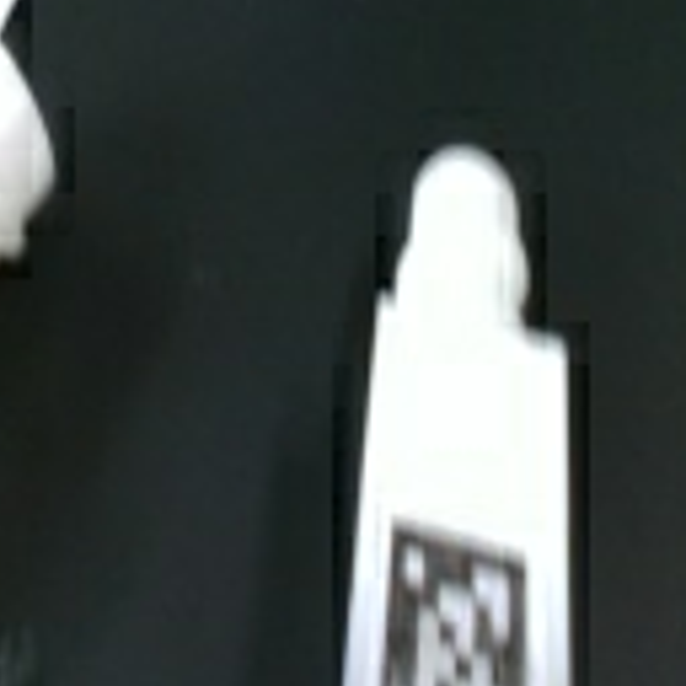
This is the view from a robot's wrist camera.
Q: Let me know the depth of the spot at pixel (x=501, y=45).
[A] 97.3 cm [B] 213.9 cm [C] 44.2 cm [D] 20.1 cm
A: D
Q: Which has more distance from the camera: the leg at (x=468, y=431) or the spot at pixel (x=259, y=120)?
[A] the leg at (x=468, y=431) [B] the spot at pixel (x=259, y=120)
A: B
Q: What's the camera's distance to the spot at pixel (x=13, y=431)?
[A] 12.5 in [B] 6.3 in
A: B
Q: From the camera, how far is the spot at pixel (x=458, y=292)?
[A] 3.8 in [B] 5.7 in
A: B
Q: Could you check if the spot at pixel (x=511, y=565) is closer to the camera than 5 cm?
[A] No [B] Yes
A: A
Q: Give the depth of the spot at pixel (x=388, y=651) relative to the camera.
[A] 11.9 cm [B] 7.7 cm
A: A
